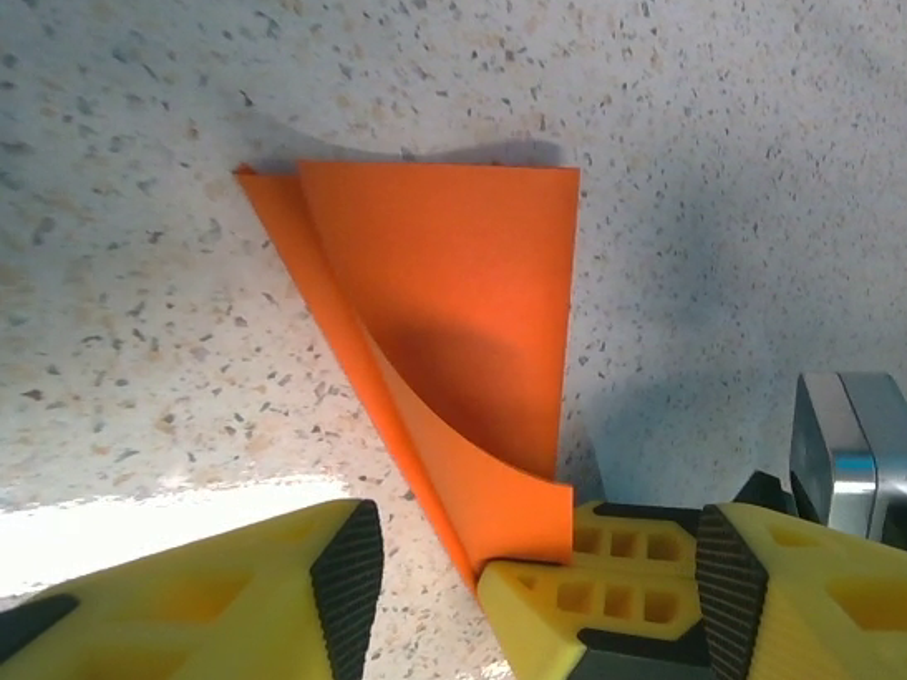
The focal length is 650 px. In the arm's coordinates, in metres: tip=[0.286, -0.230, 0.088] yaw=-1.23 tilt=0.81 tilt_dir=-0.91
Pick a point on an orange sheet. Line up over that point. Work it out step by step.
Orange sheet: pixel (428, 269)
Where the gripper would land: (301, 385)
Offset right in the image: about 0.033 m
Offset up in the image: about 0.023 m
Image right, in the arm's axes = (cos(yaw), sin(yaw)) = (cos(-1.23), sin(-1.23)) = (0.334, -0.942)
Image up, in the arm's axes = (-sin(yaw), cos(yaw)) = (0.942, 0.334)
Move = offset right * image right + offset up * image up = 0.033 * (0.334, -0.942) + 0.023 * (0.942, 0.334) = (0.033, -0.023) m
Target = tip + move = (0.286, -0.230) + (0.033, -0.023) = (0.319, -0.253) m
Length of the move = sqrt(0.033^2 + (-0.023)^2) = 0.040 m
Lined up to begin with (within 0.02 m)? 0.040 >= 0.02, so no
